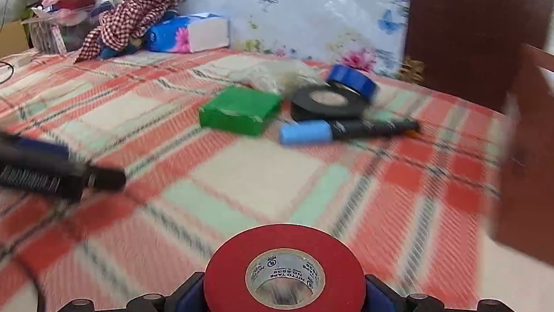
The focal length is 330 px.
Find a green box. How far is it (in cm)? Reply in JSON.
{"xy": [240, 111], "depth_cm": 26.5}
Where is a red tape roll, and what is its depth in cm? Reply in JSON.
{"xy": [285, 290], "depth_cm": 12.5}
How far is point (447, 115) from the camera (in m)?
0.32
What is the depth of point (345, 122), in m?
0.27
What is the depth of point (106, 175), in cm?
18.9
